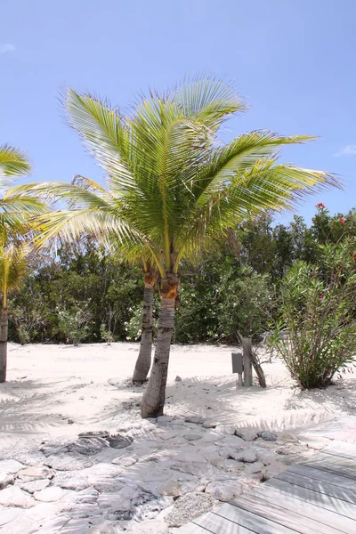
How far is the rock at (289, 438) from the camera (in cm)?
421.9
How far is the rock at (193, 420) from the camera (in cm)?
513.3
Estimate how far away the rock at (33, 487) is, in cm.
324.1
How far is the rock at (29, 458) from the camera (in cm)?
386.3
